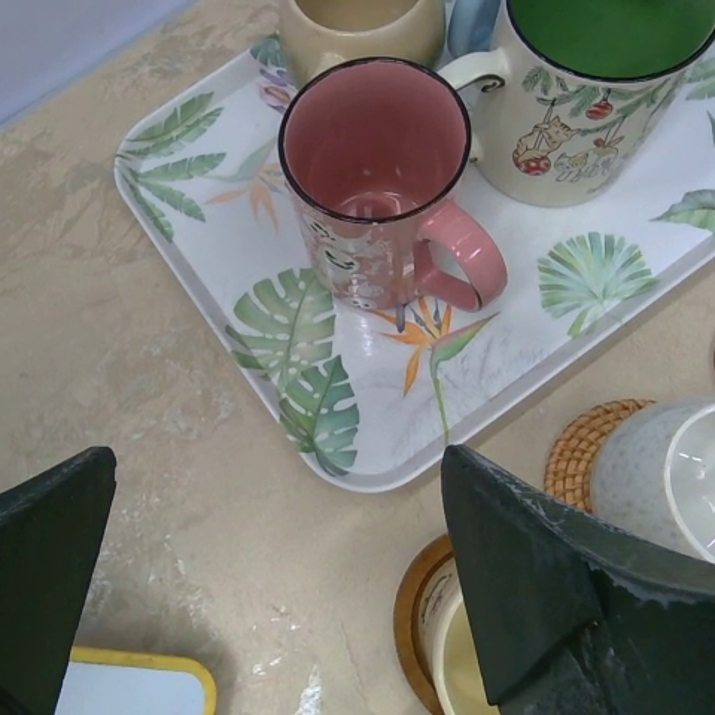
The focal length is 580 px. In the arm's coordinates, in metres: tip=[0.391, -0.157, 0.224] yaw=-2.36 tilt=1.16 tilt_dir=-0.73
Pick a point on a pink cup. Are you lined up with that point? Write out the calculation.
Pink cup: pixel (376, 134)
Going straight down, the gripper lands at: (338, 516)
Error right in the picture ≈ 0.030 m
Error up in the picture ≈ 0.181 m
Picture right, in the arm's axes = (cos(yaw), sin(yaw)) = (cos(-2.36), sin(-2.36)) = (-0.710, -0.704)
Picture up, in the arm's axes = (-sin(yaw), cos(yaw)) = (0.704, -0.710)
Move = error right × picture right + error up × picture up = 0.030 × (-0.710, -0.704) + 0.181 × (0.704, -0.710) = (0.106, -0.150) m
Goal = tip + move = (0.391, -0.157) + (0.106, -0.150) = (0.497, -0.307) m
Distance to move = √(0.106² + (-0.150)²) = 0.184 m
Lined up (within 0.02 m)? 0.184 ≥ 0.02, so no
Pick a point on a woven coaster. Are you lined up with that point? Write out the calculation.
Woven coaster: pixel (574, 453)
Going straight down, the gripper lands at: (338, 516)
Error right in the picture ≈ 0.136 m
Error up in the picture ≈ 0.034 m
Picture right, in the arm's axes = (cos(yaw), sin(yaw)) = (cos(-2.36), sin(-2.36)) = (-0.710, -0.704)
Picture up, in the arm's axes = (-sin(yaw), cos(yaw)) = (0.704, -0.710)
Move = error right × picture right + error up × picture up = 0.136 × (-0.710, -0.704) + 0.034 × (0.704, -0.710) = (-0.073, -0.120) m
Goal = tip + move = (0.391, -0.157) + (-0.073, -0.120) = (0.318, -0.277) m
Distance to move = √((-0.073)² + (-0.120)²) = 0.140 m
Lined up (within 0.02 m)? 0.140 ≥ 0.02, so no
